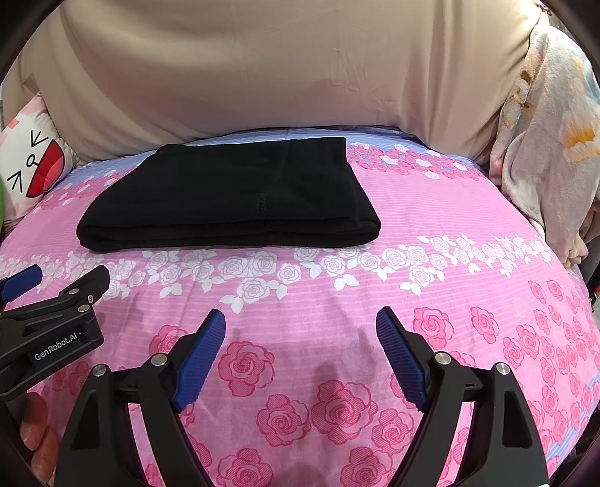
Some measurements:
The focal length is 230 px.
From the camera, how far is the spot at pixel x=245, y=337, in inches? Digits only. 6
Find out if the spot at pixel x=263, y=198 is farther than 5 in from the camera Yes
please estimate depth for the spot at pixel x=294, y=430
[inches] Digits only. 4
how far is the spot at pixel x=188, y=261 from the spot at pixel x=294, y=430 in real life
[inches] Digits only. 6
